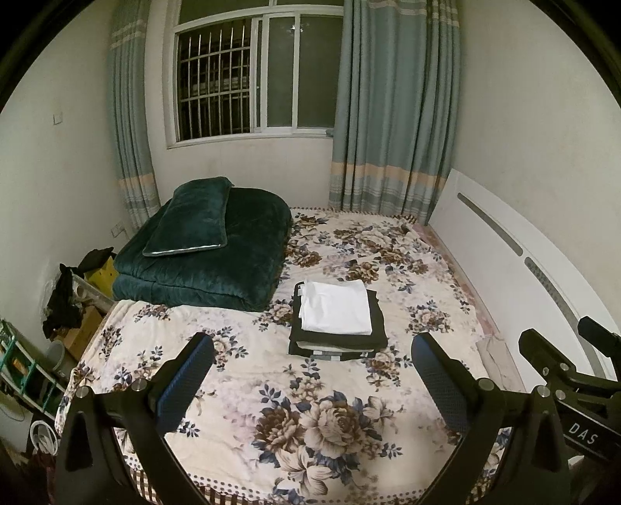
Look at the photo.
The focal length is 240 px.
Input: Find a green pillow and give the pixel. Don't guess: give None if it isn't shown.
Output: (190, 223)
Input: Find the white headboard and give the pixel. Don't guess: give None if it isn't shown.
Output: (516, 272)
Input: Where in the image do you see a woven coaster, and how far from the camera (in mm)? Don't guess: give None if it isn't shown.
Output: None
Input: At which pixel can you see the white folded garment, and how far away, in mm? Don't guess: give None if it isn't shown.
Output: (336, 307), 789 millimeters
